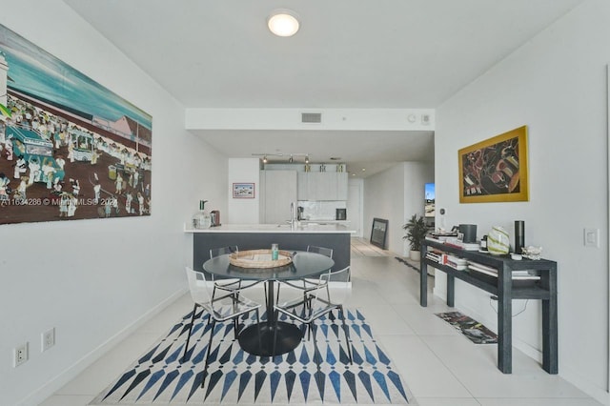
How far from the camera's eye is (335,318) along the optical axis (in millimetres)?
2822

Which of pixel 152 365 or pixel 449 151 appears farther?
pixel 449 151

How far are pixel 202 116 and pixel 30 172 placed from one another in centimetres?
237

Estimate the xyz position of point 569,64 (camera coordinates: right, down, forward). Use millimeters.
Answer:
(1980, -1038, 1844)

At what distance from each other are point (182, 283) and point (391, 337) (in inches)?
112

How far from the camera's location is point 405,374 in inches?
75.6

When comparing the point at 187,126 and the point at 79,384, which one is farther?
the point at 187,126

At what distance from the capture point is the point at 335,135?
155 inches

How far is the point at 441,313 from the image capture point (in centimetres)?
300

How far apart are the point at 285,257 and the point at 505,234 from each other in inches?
78.0

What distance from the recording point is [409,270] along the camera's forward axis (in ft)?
16.5

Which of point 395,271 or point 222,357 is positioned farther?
point 395,271

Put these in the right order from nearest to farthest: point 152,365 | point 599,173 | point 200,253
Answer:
1. point 599,173
2. point 152,365
3. point 200,253

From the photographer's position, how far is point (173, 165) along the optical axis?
3.33 m

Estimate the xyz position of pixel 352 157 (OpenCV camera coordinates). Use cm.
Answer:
(109, -104, 566)

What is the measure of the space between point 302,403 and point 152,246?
89.9 inches

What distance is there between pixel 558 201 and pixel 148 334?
3.82 meters

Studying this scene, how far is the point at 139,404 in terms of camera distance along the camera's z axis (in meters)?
1.62

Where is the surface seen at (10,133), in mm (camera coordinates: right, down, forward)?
(-1765, -415, 1479)

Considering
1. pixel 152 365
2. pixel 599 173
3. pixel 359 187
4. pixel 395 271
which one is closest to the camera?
pixel 599 173

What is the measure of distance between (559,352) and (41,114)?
4.12m

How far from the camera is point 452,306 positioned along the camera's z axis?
3168 mm

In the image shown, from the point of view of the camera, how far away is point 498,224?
2482 millimetres
